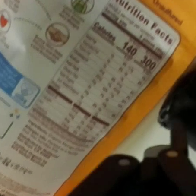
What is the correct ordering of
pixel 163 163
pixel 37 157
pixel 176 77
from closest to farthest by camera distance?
pixel 163 163 < pixel 176 77 < pixel 37 157

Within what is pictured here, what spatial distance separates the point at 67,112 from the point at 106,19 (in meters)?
0.066

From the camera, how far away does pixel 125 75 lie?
0.686 feet

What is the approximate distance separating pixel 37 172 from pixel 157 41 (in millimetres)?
124

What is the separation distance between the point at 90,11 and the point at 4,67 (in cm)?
6.7

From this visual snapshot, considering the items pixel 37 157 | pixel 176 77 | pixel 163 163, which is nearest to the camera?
pixel 163 163

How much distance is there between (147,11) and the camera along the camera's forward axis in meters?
0.199

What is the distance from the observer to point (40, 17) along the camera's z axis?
0.700ft

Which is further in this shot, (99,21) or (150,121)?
(150,121)

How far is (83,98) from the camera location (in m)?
0.215

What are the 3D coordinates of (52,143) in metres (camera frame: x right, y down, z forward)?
(-0.030, 0.031, 0.224)

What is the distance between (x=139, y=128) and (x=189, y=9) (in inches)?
3.83

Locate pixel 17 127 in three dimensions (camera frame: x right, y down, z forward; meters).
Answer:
(-0.051, 0.019, 0.223)

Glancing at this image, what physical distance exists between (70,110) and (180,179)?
0.128 m

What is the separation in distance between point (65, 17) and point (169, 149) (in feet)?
0.397

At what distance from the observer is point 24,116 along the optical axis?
0.724ft

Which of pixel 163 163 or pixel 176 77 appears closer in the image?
pixel 163 163

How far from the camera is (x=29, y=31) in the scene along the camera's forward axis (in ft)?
0.708

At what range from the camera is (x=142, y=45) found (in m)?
0.205

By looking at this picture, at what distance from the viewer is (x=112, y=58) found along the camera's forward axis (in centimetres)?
20.8

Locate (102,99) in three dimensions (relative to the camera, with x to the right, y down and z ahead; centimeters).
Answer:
(0.3, 0.1, 21.5)

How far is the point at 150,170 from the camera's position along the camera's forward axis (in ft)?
0.396

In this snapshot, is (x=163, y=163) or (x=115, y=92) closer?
(x=163, y=163)
